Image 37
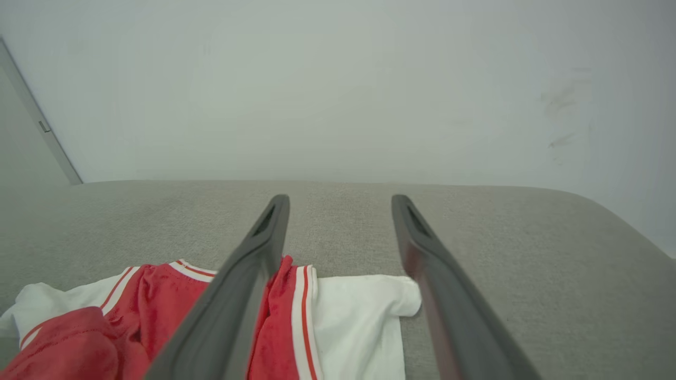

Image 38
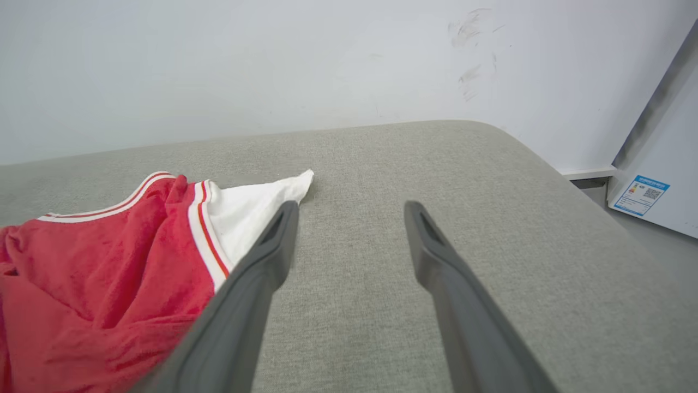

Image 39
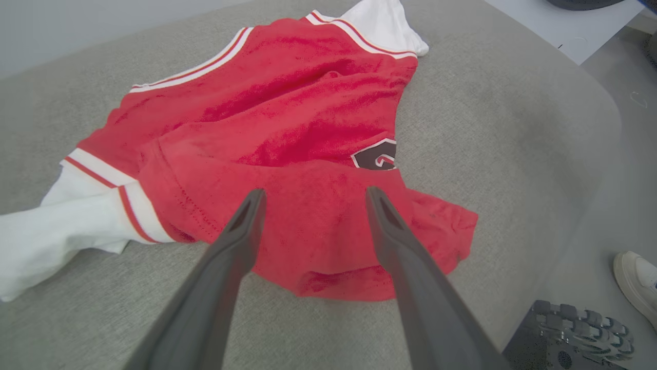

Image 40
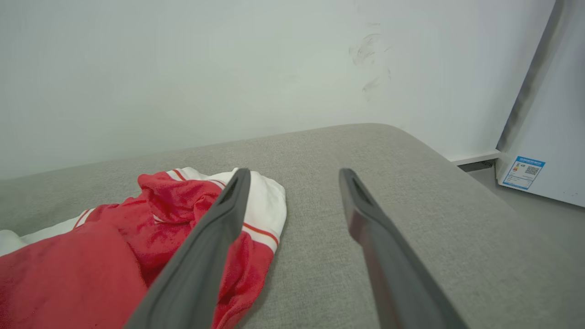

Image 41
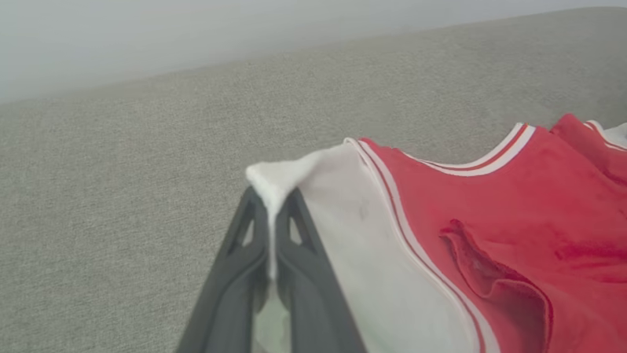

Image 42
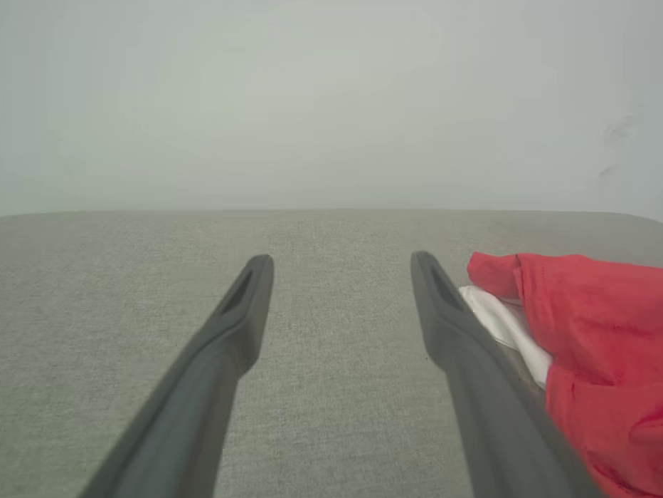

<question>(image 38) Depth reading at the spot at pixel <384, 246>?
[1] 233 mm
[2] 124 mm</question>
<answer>1</answer>
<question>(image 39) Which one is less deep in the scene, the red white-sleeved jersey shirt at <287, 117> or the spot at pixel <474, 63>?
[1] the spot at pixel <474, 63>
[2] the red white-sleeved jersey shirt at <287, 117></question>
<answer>2</answer>
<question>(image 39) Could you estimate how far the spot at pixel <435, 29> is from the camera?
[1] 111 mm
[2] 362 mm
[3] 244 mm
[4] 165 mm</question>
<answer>2</answer>
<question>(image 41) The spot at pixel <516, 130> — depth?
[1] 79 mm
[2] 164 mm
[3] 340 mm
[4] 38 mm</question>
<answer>3</answer>
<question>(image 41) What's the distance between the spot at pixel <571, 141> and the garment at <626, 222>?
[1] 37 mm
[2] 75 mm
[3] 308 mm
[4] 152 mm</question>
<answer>2</answer>
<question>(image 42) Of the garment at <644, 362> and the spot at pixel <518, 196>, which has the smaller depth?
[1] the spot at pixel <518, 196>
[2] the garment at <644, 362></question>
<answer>2</answer>
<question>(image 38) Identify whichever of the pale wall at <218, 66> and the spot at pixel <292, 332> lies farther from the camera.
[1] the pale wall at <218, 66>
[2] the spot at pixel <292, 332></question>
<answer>1</answer>
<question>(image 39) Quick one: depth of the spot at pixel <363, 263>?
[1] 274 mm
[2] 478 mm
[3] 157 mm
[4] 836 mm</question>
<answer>3</answer>
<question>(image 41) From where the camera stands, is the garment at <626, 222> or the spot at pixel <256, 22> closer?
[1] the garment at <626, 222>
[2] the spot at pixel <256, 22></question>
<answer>1</answer>
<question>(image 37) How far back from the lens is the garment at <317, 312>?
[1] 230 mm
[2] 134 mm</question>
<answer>1</answer>
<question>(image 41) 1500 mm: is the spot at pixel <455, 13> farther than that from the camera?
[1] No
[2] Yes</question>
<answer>1</answer>
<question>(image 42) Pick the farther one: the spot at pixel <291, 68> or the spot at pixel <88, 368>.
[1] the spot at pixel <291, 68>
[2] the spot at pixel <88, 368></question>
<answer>1</answer>
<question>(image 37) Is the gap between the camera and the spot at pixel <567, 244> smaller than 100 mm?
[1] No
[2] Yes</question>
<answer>1</answer>
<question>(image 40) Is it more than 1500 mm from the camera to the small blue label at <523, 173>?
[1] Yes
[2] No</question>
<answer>2</answer>
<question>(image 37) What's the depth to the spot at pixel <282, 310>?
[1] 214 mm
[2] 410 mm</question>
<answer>1</answer>
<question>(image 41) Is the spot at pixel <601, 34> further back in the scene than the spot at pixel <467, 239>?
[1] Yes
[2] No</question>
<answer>1</answer>
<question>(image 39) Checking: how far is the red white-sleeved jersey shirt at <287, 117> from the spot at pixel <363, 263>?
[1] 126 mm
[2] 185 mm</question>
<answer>1</answer>
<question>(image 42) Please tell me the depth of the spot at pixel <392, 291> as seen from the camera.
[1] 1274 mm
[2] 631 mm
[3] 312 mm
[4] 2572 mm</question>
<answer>3</answer>
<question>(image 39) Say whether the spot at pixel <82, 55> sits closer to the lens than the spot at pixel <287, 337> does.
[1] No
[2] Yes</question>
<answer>1</answer>
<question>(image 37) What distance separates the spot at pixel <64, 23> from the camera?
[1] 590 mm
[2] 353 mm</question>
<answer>1</answer>
